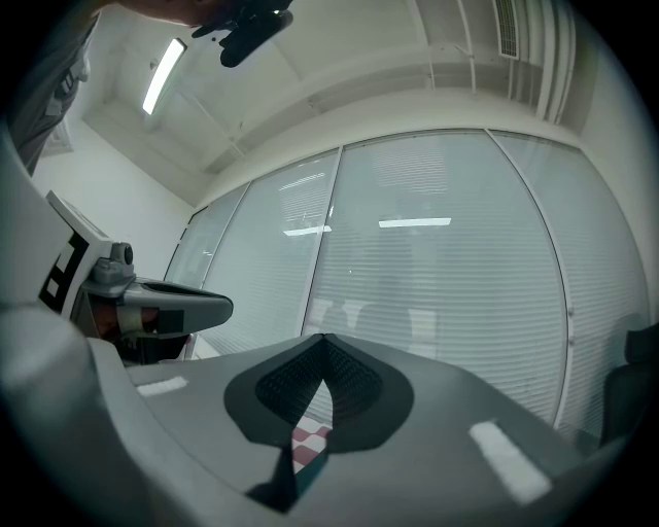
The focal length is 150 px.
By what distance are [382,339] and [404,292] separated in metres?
0.17

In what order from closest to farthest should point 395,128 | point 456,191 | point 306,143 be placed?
1. point 456,191
2. point 395,128
3. point 306,143

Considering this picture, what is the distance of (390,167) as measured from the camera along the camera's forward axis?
0.75 metres

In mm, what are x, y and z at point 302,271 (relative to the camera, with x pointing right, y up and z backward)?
(-124, -51, -715)

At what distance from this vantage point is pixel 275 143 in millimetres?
1728

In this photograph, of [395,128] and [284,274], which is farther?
[395,128]

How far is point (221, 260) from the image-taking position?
108.8cm

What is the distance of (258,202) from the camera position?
118.4 cm

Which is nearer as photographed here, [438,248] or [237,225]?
[438,248]

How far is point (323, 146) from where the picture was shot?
1.12 metres

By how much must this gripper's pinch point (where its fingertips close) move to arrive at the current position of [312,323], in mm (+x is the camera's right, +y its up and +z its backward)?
(-58, -201, -488)

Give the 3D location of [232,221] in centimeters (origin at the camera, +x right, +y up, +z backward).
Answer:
(-88.7, 35.5, -127.5)

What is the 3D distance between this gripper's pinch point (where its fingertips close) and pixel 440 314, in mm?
494

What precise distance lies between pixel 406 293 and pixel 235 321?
876mm

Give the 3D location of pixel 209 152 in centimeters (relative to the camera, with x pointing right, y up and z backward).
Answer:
(-219.5, 198.4, -209.9)

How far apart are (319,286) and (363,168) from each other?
0.73 m

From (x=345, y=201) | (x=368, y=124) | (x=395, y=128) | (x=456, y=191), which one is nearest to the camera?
(x=456, y=191)

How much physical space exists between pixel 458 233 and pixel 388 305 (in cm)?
38.4

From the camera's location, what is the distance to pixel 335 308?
1.913 feet

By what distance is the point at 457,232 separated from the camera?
1.590ft

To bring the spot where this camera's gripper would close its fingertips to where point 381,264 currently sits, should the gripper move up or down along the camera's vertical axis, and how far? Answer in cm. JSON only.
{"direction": "up", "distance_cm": 3.9}

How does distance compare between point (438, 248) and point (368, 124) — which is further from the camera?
point (368, 124)

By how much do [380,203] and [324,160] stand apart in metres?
0.66

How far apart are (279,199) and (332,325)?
933mm

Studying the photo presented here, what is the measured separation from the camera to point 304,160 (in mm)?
1176

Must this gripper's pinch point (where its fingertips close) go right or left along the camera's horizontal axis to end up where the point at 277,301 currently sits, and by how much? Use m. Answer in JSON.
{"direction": "left", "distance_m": 0.237}

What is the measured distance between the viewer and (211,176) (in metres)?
2.57
